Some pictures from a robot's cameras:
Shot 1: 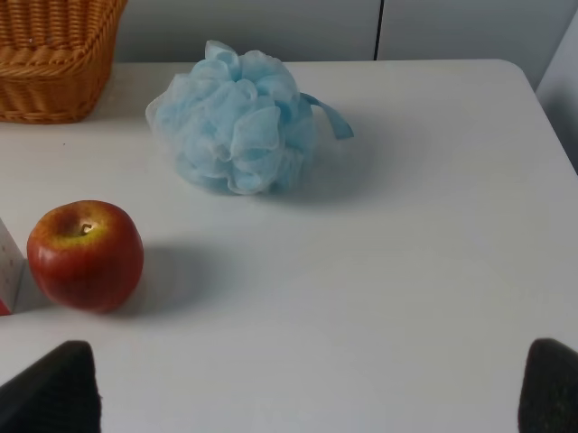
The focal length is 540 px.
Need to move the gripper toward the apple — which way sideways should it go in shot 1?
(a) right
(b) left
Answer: b
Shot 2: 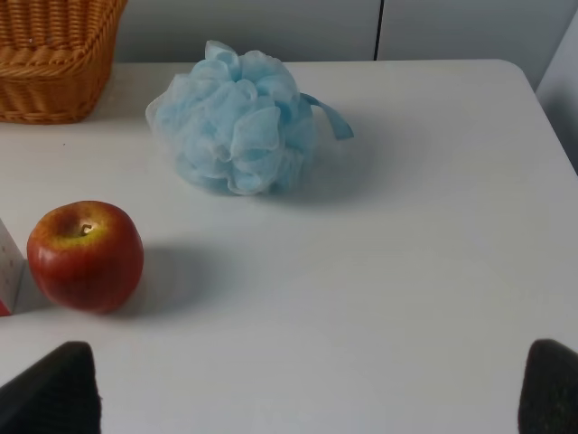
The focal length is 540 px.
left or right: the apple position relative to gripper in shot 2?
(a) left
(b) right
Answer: a
